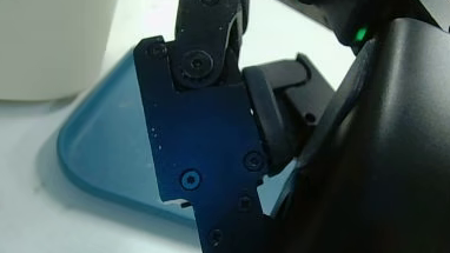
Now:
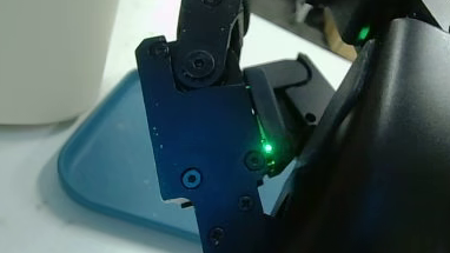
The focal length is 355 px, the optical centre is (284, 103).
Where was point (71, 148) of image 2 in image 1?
[71, 129]
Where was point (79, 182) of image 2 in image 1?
[79, 165]
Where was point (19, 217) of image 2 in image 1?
[15, 200]
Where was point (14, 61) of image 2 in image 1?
[10, 33]
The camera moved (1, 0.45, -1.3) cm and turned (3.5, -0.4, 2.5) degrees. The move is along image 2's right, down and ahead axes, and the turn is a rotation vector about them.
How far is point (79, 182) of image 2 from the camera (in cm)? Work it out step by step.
Match in image 1: (79, 165)
Lens distortion: small
Corrected for the turn = (79, 165) rotated by (-3.5, 0.4, -2.5) degrees = (83, 196)
Parallax in y = 196 − 182 = 14 px
Pixels from centre = 196 − 103 = 93 px
Depth = (focal length × move down − pixels from centre × move ahead) / parallax = (355 × 0.45 − 93 × (-1.3)) / 14 = (159.75 − (-120.9)) / 14 = 280.65 / 14 = 20.0 cm
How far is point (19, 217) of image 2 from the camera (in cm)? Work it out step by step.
Match in image 1: (15, 200)
Lens distortion: small
Corrected for the turn = (15, 200) rotated by (-3.5, 0.4, -2.5) degrees = (19, 235)
Parallax in y = 235 − 217 = 18 px
Pixels from centre = 235 − 103 = 132 px
Depth = (focal length × move down − pixels from centre × move ahead) / parallax = (355 × 0.45 − 132 × (-1.3)) / 18 = (159.75 − (-171.6)) / 18 = 331.35 / 18 = 18.4 cm
